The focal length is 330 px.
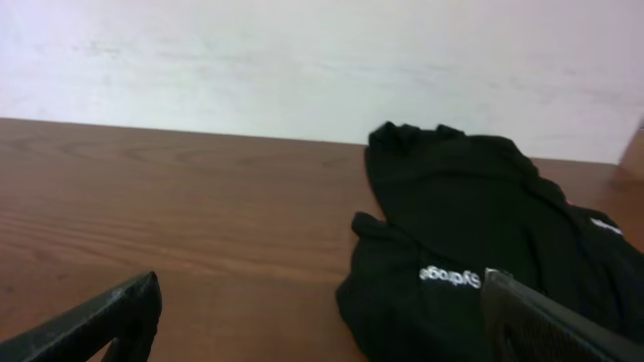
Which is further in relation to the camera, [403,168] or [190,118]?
[190,118]

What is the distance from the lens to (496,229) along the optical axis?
13.97 inches

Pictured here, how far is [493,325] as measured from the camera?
0.090 m

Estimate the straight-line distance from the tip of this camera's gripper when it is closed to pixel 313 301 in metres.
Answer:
0.228

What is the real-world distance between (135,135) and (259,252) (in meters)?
0.400

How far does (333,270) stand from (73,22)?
0.592 meters

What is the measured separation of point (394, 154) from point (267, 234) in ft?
0.859

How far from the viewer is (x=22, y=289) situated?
297mm

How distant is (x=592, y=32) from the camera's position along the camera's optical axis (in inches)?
19.98

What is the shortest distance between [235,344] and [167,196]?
0.249m

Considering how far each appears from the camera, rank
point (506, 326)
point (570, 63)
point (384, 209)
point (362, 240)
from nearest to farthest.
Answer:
1. point (506, 326)
2. point (362, 240)
3. point (384, 209)
4. point (570, 63)

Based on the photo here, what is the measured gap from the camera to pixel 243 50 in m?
0.550

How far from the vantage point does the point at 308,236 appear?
38.9 cm

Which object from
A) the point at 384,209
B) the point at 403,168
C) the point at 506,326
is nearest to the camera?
the point at 506,326

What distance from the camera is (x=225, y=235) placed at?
379 millimetres

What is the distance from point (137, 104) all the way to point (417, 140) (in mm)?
511

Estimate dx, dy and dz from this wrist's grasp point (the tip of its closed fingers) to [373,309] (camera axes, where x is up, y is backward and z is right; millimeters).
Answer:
(-79, -191, 48)

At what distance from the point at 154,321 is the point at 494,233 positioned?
350 mm

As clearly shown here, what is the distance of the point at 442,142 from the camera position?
516mm

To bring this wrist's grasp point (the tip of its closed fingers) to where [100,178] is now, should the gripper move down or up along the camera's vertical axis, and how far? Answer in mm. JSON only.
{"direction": "up", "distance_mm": 36}

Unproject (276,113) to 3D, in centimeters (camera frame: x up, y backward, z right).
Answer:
(12.2, -60.1, -7.8)

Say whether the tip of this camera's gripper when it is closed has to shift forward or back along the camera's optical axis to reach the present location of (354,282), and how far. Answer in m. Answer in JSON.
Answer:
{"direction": "forward", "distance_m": 0.224}

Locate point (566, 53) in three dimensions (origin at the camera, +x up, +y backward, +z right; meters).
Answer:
(0.204, -0.524, 0.401)

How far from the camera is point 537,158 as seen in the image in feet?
2.020

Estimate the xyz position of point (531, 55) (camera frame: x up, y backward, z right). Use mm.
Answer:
(203, -529, 348)

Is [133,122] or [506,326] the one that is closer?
[506,326]

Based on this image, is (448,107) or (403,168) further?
(448,107)
